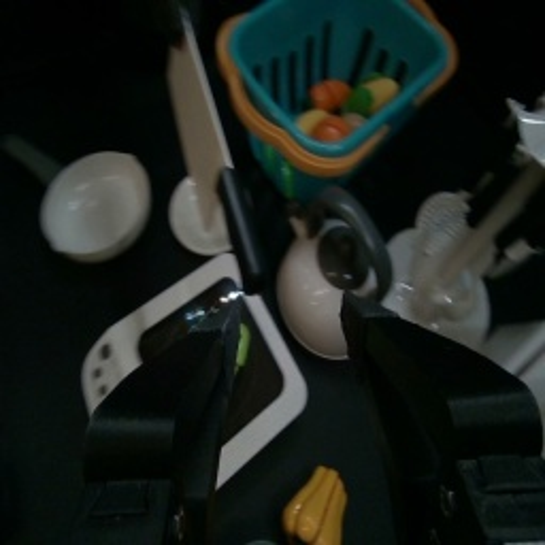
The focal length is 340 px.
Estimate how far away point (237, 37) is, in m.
0.383
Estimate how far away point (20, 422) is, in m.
0.324
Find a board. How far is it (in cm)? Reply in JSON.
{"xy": [124, 339], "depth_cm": 33.4}
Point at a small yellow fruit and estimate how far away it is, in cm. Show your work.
Pixel: (316, 507)
Opposite edges: (290, 502), (343, 508)
Apparent size = sqrt((343 - 290)^2 + (508 - 502)^2) = 53 px
Physical size: about 4.9 cm
Distance = focal length * physical size / apparent size = 340 * 4.9 / 53 = 31.4 cm
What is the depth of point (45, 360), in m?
0.349
